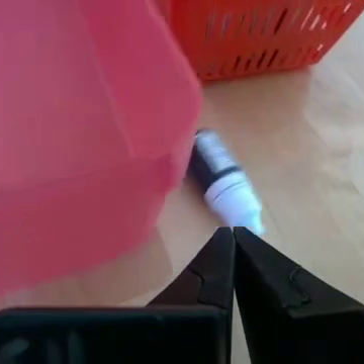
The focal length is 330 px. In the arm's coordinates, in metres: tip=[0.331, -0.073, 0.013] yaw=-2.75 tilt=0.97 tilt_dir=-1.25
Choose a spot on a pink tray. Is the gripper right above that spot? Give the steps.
Pink tray: pixel (6, 152)
Where the gripper would land: (220, 263)
Gap right in the image: about -0.093 m
Gap up in the image: about 0.045 m
Image right, in the arm's axes = (cos(yaw), sin(yaw)) = (cos(-2.75), sin(-2.75)) = (-0.924, -0.382)
Image up, in the arm's axes = (-sin(yaw), cos(yaw)) = (0.382, -0.924)
Move = gap right * image right + gap up * image up = -0.093 * (-0.924, -0.382) + 0.045 * (0.382, -0.924) = (0.103, -0.006) m
New position = tip + move = (0.331, -0.073) + (0.103, -0.006) = (0.434, -0.079) m
Distance to move = sqrt(0.103^2 + (-0.006)^2) = 0.103 m
Lined up (within 0.02 m)? 0.103 >= 0.02, so no
